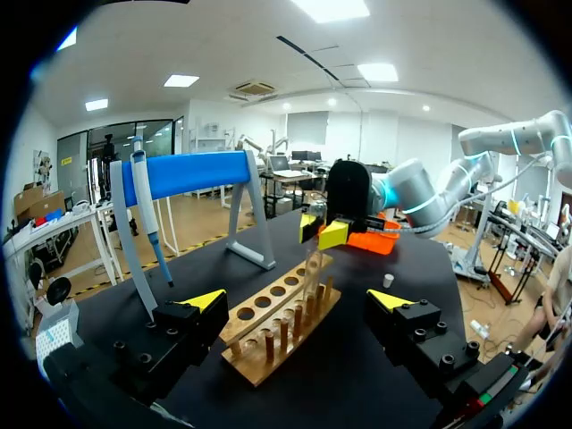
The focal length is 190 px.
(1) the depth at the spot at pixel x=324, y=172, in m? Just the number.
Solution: 2.59
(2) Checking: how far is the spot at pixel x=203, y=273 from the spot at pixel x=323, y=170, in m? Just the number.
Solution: 2.45
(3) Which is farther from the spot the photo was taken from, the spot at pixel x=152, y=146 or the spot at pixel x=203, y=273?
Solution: spot at pixel x=152, y=146
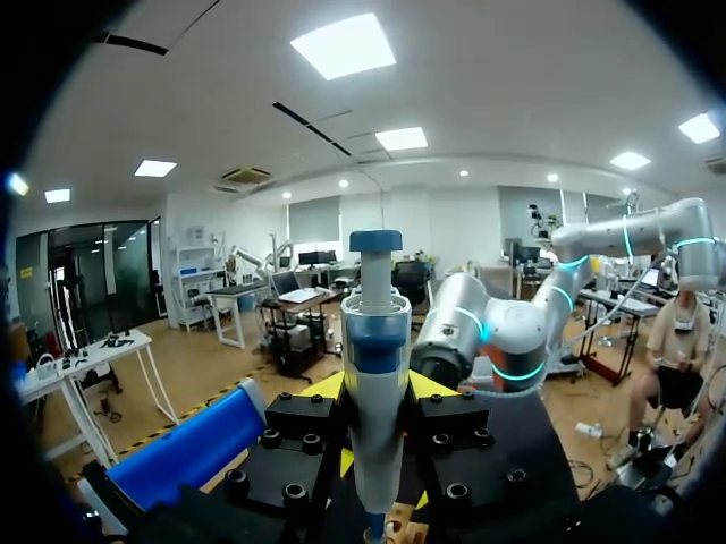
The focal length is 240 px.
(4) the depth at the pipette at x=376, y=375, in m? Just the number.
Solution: 0.09
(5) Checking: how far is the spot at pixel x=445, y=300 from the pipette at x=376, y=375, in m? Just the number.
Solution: 0.32
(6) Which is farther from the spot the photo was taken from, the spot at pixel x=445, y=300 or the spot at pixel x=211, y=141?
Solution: spot at pixel x=211, y=141
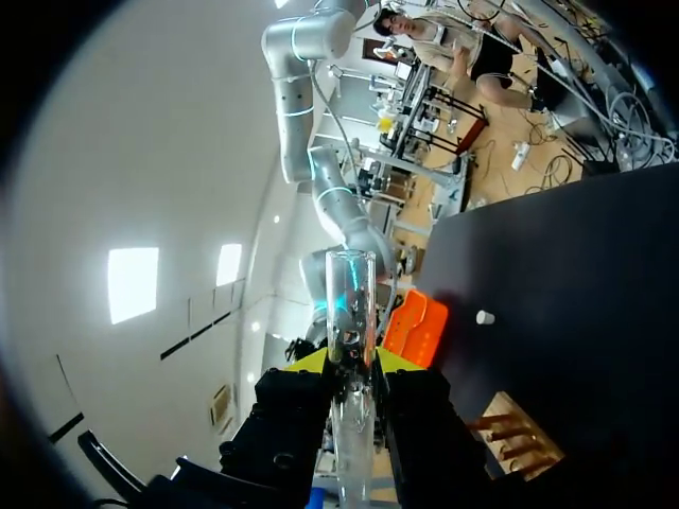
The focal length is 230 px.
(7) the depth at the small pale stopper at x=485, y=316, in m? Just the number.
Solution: 0.30
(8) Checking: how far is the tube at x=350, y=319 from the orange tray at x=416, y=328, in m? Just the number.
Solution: 0.40
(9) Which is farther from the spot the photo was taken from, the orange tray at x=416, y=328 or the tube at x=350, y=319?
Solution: orange tray
